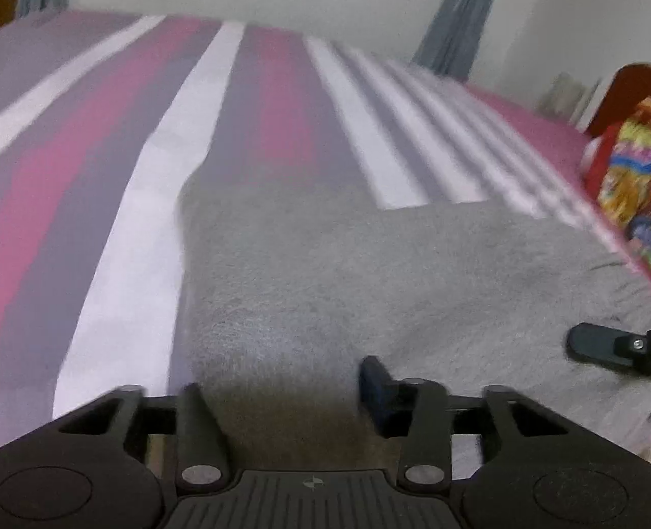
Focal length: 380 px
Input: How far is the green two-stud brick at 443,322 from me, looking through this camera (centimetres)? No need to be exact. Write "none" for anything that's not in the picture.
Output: none
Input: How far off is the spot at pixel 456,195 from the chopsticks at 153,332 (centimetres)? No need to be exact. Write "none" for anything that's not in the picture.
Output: none
